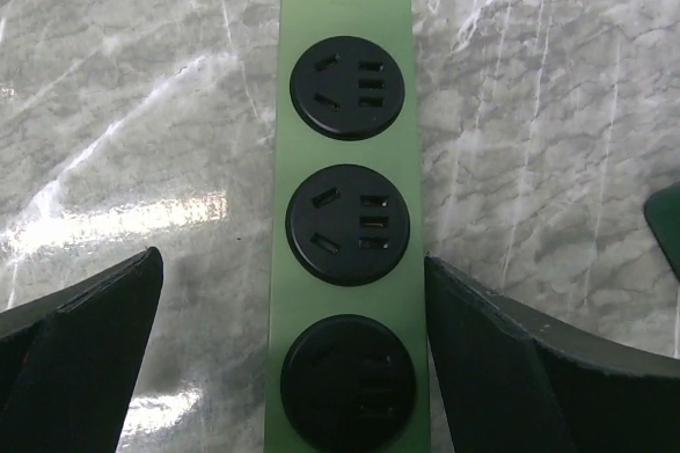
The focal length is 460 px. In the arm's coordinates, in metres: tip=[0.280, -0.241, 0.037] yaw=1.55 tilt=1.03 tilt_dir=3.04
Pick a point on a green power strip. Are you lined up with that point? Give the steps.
Green power strip: at (328, 1)
Going straight down, the gripper lands at: (289, 264)
Error right in the picture ≈ 0.010 m
Error up in the picture ≈ 0.088 m
Picture right, in the arm's axes = (cos(yaw), sin(yaw)) = (cos(1.55), sin(1.55)) = (0.021, 1.000)
Picture up, in the arm's axes = (-sin(yaw), cos(yaw)) = (-1.000, 0.021)
Move = error right * picture right + error up * picture up = 0.010 * (0.021, 1.000) + 0.088 * (-1.000, 0.021) = (-0.088, 0.012) m
Goal = tip + move = (0.280, -0.241) + (-0.088, 0.012) = (0.192, -0.229) m
Distance to move = sqrt((-0.088)^2 + 0.012^2) = 0.089 m
Lined up (within 0.02 m)? 0.089 >= 0.02, so no
